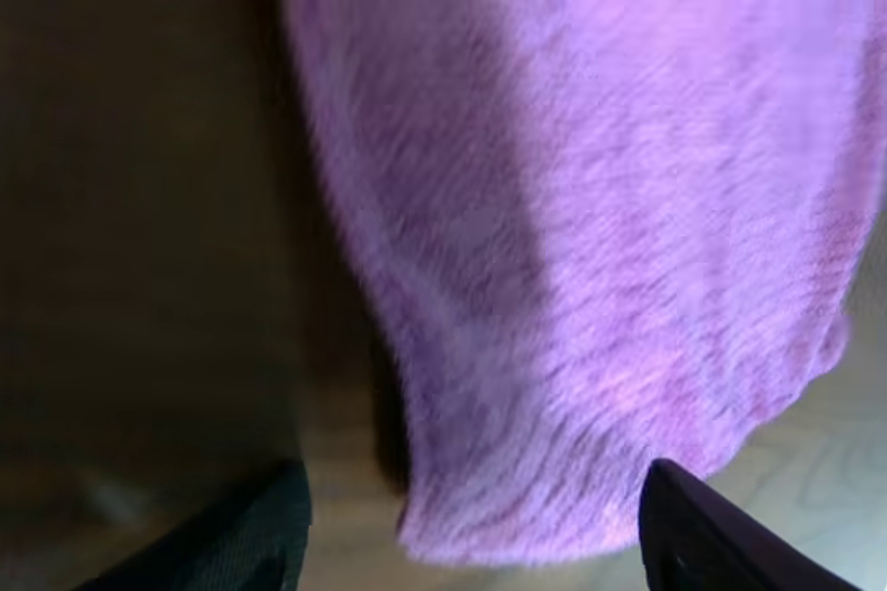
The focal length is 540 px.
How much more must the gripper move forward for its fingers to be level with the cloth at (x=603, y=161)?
6.5 centimeters.
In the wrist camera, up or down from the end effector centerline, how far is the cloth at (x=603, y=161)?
Up 4.4 centimeters.
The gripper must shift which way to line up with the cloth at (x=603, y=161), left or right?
Right.
